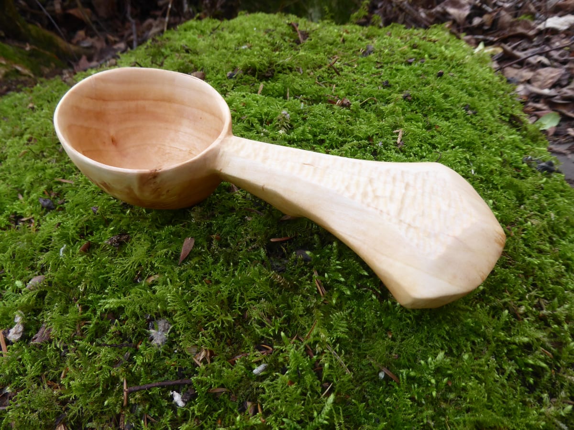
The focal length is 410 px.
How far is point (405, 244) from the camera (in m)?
0.12
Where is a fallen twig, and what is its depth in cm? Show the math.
Pixel: (158, 384)
Opposite edges: (124, 390), (192, 381)
Size in the image = sqrt((192 - 124)**2 + (390 - 381)**2) = 69 px
Actual size ~ 2.1 cm
Depth = focal length * actual size / size in the image = 410 * 2.1 / 69 = 12.5 cm
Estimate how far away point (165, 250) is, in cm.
14.9
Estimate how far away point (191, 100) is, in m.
0.17
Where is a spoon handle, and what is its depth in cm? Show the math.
Pixel: (380, 214)
Opposite edges: (220, 147), (495, 262)
Size in the image = sqrt((495 - 220)**2 + (262 - 147)**2) = 298 px
Actual size ~ 8.9 cm
Depth = focal length * actual size / size in the image = 410 * 8.9 / 298 = 12.2 cm
